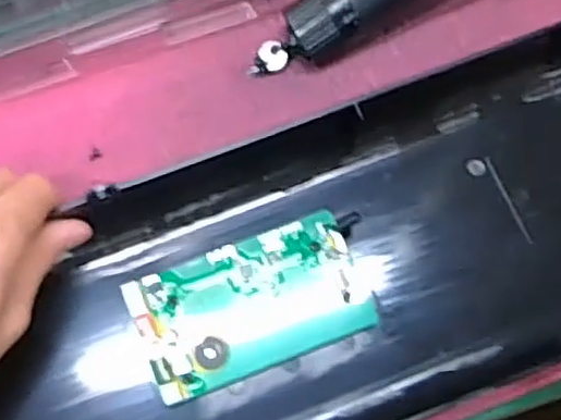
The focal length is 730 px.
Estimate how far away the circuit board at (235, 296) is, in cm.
34.3
